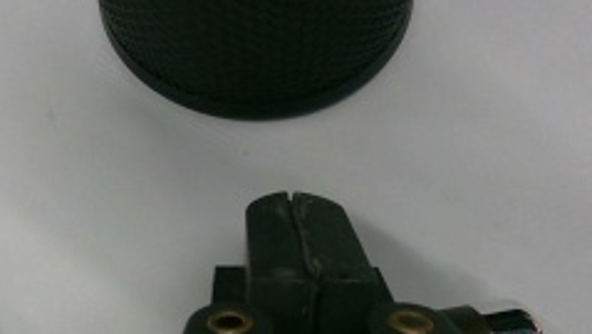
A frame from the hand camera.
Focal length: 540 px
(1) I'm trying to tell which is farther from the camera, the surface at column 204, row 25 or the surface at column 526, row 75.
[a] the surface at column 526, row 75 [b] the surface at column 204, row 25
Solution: a
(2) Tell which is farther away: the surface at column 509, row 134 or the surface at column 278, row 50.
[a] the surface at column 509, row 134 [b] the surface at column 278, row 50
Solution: a
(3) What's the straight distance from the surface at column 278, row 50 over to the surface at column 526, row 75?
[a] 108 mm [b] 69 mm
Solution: b
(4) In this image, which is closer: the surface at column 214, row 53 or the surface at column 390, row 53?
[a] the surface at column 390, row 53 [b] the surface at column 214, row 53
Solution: b
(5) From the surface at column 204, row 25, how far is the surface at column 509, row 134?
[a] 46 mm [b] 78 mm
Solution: b
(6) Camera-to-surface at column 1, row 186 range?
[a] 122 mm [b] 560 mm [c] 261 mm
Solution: a
